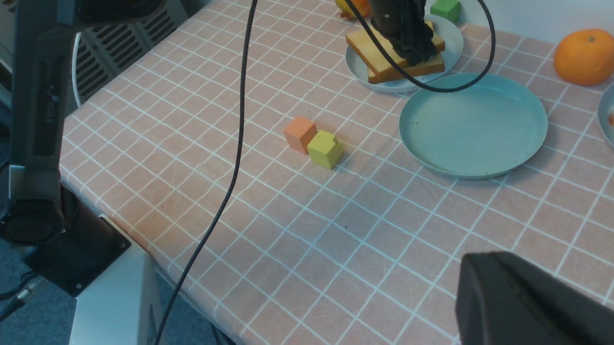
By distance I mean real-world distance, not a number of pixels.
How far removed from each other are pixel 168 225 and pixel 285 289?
8.39 inches

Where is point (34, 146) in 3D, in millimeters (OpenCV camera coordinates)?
(-291, -35, 451)

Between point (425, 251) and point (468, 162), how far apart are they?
139 mm

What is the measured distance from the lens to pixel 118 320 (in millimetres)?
546

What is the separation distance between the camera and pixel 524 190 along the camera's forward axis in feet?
1.724

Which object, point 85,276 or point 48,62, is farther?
point 85,276

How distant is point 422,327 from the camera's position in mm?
456

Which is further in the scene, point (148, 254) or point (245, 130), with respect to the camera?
point (245, 130)

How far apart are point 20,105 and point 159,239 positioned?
252 millimetres

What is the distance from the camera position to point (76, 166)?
747 mm

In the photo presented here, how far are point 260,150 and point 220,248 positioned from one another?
17.0 centimetres

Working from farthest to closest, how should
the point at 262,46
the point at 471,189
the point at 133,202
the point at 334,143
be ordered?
1. the point at 262,46
2. the point at 133,202
3. the point at 334,143
4. the point at 471,189

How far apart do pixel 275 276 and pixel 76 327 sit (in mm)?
262

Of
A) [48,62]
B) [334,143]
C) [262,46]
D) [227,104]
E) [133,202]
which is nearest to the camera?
[48,62]

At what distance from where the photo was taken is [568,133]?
560 millimetres

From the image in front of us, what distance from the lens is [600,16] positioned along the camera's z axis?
1.918 ft

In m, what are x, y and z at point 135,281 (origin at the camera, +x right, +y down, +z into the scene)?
(-0.237, 0.132, 0.574)

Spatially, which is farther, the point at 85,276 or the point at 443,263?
the point at 85,276

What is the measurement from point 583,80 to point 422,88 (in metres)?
0.209

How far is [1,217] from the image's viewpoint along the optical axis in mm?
449

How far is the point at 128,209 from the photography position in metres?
0.658

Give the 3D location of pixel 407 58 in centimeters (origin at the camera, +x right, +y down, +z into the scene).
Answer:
(13.3, -18.0, 63.9)

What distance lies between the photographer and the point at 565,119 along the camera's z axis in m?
0.574
